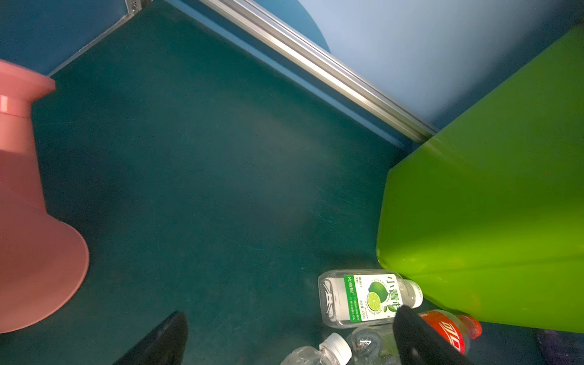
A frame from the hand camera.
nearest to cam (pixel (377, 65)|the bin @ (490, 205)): bin @ (490, 205)
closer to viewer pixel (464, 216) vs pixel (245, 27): pixel (464, 216)
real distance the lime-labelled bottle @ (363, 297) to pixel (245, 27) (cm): 41.8
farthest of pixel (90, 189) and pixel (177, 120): pixel (177, 120)
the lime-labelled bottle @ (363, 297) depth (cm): 26.6
